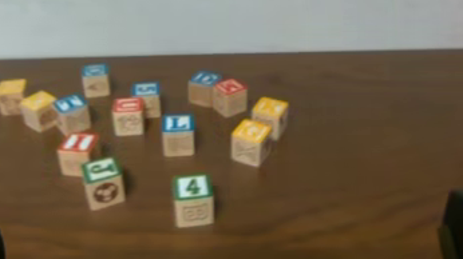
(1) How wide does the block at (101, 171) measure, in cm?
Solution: 3.0
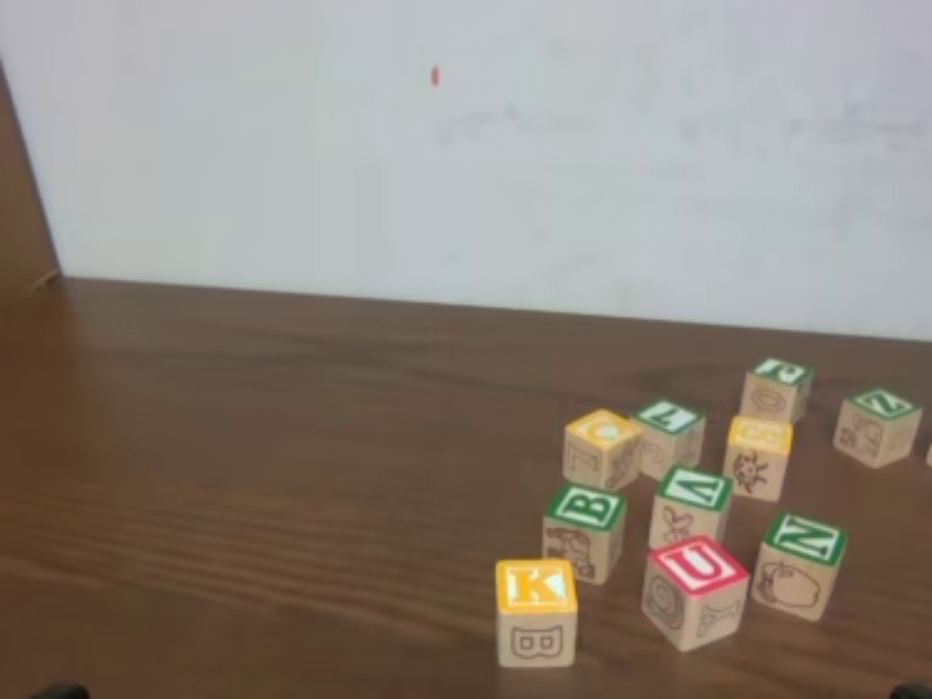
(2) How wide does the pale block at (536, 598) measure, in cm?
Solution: 2.9
